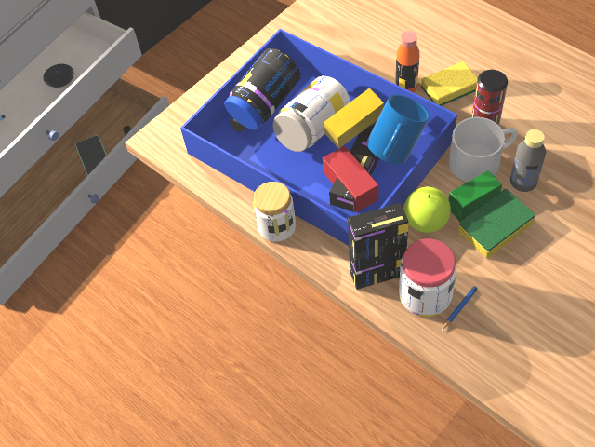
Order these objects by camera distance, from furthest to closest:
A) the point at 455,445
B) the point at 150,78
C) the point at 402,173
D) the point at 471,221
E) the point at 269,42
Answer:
1. the point at 150,78
2. the point at 455,445
3. the point at 269,42
4. the point at 402,173
5. the point at 471,221

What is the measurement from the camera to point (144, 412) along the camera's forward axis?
208.4 cm

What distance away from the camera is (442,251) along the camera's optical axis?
1.310 metres

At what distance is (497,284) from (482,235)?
0.285 ft

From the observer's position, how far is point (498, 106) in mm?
1493

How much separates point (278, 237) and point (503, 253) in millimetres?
385

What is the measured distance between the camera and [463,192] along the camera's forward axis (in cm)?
144.2

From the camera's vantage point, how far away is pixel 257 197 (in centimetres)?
140.9

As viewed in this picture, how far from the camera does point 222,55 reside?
2.735 meters

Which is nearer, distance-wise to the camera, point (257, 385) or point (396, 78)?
point (396, 78)

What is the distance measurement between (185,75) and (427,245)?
1.569 m

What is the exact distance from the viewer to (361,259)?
133.2cm

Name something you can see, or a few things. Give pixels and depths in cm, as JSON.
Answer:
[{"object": "bottle", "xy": [407, 61], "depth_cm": 156.5}, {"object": "can", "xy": [490, 95], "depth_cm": 146.5}, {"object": "sponge", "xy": [495, 223], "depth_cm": 142.6}, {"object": "jar", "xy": [427, 277], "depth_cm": 128.7}]

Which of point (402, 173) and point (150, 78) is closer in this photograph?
point (402, 173)

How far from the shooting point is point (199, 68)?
2710 millimetres

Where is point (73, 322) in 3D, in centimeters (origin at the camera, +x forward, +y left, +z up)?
(223.5, 58.6, -26.0)

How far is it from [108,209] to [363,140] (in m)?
1.120

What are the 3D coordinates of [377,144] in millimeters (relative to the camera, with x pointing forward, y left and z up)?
(1463, -140, 137)
